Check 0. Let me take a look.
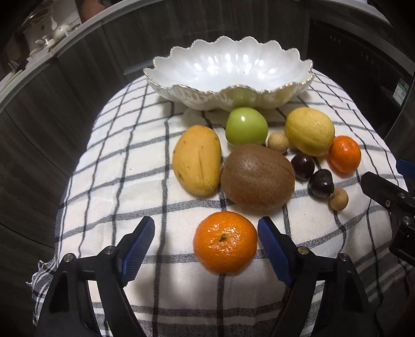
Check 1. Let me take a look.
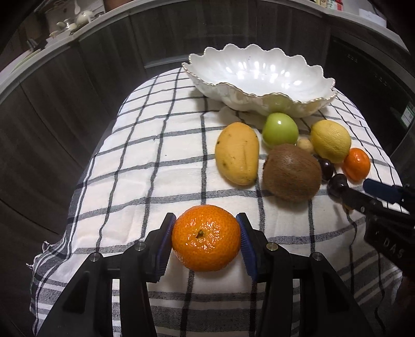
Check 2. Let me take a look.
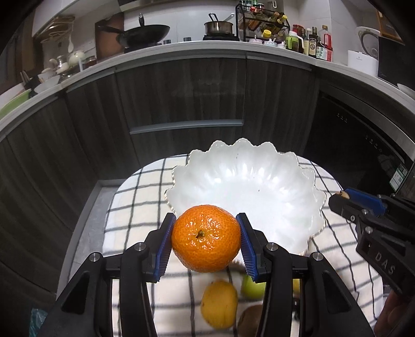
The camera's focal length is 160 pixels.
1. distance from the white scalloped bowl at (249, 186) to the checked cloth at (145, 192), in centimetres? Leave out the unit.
23.6
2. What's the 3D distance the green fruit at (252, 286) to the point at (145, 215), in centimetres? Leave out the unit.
23.8
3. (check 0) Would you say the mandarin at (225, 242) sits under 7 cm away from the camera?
nope
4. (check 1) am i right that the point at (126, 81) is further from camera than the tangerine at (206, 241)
yep
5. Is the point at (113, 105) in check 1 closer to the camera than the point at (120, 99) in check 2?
nope
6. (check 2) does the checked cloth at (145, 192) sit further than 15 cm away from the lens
yep
